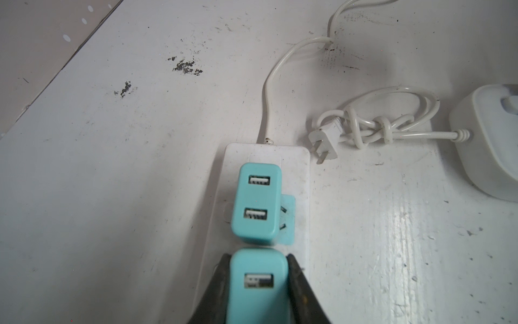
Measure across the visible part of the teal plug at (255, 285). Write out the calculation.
Actual span ≈ 2.4 cm
Edges: (229, 285), (287, 285)
Span in pixels = 287 − 229 = 58 px
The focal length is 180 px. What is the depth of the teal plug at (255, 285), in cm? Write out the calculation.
Distance from the camera = focal length × actual span ÷ span in pixels = 180 × 2.4 ÷ 58 = 7.4 cm
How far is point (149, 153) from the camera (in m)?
0.213
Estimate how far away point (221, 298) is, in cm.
6.9
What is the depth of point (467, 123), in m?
0.164
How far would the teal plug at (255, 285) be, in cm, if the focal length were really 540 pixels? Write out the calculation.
Distance from the camera = focal length × actual span ÷ span in pixels = 540 × 2.4 ÷ 58 = 22.3 cm
